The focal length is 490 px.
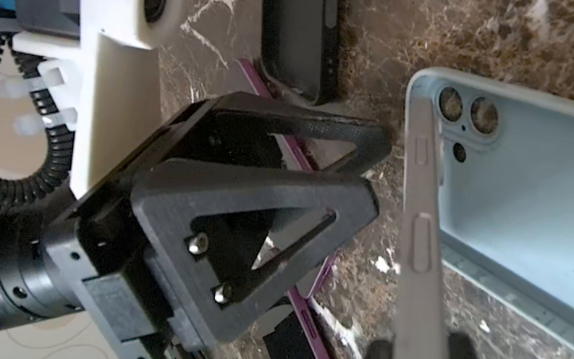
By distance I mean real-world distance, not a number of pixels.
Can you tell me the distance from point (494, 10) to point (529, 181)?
0.060 m

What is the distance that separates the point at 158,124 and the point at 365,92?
9.5 cm

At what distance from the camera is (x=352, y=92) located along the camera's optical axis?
248mm

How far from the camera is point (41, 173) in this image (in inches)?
9.09

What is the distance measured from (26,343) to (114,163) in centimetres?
64.2

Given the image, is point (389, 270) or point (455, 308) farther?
point (389, 270)

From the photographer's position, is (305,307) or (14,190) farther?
(305,307)

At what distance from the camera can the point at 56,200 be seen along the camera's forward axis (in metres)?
0.232

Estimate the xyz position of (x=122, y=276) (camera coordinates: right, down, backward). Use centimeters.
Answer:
(-5.1, 2.8, -19.1)

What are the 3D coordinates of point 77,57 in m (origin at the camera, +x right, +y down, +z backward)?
(-0.069, -0.042, -0.190)

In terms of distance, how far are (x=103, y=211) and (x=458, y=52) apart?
0.139m

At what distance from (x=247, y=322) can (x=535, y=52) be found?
0.469 feet

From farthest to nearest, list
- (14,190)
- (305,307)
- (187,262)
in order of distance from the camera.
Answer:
(305,307) > (14,190) > (187,262)

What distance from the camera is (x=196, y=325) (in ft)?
0.680

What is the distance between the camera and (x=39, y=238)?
233 millimetres

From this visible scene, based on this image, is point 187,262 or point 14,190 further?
point 14,190

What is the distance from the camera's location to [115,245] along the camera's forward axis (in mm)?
198

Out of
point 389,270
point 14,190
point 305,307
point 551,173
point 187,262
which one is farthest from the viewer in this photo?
point 305,307

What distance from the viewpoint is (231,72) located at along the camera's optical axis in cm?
37.6

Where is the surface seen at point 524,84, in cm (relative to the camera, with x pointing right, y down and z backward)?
(8.2, -3.0, -15.3)

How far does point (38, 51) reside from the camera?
0.192 metres

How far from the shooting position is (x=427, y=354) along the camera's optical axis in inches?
3.01

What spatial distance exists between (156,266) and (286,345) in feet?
0.584
